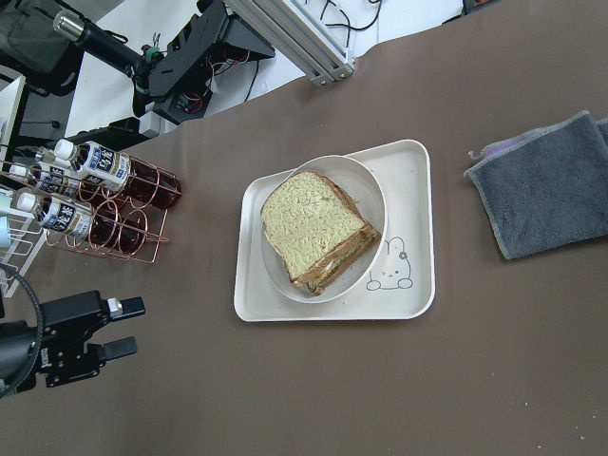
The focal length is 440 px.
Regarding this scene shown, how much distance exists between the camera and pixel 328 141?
2.099 feet

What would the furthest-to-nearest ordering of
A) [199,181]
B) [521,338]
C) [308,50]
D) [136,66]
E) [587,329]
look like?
[136,66] → [199,181] → [308,50] → [521,338] → [587,329]

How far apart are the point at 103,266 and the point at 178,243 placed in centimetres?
24.7

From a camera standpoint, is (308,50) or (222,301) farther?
(222,301)

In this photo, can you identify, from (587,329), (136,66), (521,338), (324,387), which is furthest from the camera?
(136,66)

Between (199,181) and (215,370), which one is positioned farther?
(199,181)

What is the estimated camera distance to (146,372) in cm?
75.4

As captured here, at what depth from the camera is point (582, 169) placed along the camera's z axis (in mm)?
426

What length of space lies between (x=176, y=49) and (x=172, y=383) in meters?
0.681

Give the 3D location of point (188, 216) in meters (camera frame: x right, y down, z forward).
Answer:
(-0.211, -0.019, 0.794)

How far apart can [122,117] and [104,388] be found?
831 millimetres

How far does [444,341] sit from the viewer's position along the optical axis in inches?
18.49

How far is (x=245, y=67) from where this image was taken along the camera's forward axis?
0.992 meters

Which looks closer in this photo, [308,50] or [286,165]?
[308,50]

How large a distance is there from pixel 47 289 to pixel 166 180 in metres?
0.503

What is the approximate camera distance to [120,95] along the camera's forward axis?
137.9cm

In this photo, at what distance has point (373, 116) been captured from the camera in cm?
60.2

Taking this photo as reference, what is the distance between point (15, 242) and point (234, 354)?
0.880m

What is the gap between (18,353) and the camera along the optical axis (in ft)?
1.313

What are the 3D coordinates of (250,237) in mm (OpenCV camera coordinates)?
(-85, 16, 684)

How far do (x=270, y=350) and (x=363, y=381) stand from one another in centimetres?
14.9

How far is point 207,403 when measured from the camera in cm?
65.2

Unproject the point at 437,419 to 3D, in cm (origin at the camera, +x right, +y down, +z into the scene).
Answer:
(13.7, 19.9, 45.4)
